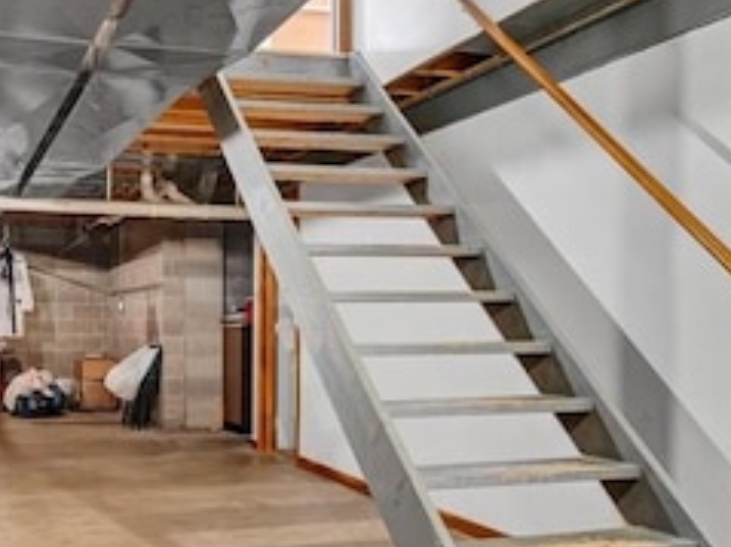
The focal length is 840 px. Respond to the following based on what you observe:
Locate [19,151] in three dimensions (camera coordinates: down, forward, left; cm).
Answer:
(-63, 410, 178)

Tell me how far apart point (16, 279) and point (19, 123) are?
17.0 feet

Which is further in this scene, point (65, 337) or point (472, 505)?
point (65, 337)

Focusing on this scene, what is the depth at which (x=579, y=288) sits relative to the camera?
3.56 m

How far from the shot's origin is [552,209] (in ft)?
12.1

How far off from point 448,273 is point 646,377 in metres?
1.60

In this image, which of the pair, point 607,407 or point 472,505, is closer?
point 607,407

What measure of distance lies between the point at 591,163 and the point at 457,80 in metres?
1.00

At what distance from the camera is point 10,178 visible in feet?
16.3

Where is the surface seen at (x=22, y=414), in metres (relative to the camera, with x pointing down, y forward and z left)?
(1.49, 8.29, 3.64)

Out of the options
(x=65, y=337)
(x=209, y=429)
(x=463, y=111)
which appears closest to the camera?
(x=463, y=111)

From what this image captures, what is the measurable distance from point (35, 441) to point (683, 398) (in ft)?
17.4

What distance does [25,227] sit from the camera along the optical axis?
30.4 ft

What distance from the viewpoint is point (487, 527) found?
3.95m

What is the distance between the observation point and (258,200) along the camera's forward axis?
311 centimetres

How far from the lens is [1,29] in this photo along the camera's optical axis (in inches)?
94.0

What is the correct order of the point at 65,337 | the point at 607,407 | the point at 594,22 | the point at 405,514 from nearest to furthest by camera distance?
1. the point at 405,514
2. the point at 607,407
3. the point at 594,22
4. the point at 65,337

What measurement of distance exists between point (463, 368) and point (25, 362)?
6.66 metres

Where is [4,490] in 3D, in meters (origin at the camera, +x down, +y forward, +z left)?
(1.29, 4.59, 2.15)

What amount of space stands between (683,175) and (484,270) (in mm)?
708

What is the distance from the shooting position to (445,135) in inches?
173

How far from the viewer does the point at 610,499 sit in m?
3.08

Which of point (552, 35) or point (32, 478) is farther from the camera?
point (32, 478)
